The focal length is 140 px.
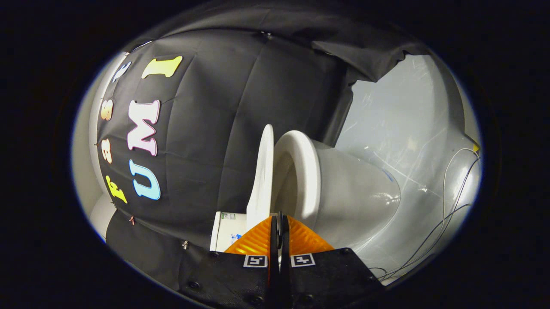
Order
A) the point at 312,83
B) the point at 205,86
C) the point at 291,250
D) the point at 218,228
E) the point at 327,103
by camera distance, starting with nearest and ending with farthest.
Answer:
1. the point at 291,250
2. the point at 218,228
3. the point at 205,86
4. the point at 312,83
5. the point at 327,103

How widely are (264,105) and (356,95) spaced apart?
0.493 metres

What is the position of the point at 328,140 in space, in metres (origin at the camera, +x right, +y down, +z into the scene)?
(0.264, -0.119, 0.717)

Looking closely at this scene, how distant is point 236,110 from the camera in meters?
0.587

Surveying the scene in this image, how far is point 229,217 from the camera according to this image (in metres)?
0.438

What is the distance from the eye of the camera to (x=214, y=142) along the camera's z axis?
24.58 inches

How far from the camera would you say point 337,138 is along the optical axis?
710 millimetres

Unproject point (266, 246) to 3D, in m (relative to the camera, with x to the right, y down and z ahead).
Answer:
(-0.008, 0.068, 0.079)

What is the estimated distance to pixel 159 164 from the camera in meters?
0.594

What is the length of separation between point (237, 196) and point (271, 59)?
86.6 cm

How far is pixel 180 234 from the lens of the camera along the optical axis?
32.60 inches

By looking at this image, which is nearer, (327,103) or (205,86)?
(205,86)

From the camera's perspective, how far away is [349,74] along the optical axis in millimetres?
596

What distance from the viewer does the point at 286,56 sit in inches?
20.09

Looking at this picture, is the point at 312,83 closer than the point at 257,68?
No

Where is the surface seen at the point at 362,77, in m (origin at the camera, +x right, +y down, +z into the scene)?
(0.451, -0.513, 0.522)

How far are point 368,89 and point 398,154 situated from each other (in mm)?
411

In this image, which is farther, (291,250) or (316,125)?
(316,125)

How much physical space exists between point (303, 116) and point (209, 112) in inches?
17.99

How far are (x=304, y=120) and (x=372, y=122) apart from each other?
1.082 ft

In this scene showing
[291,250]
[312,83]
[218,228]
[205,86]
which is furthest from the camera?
[312,83]

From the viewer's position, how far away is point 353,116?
2.014ft

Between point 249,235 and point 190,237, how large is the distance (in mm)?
1257
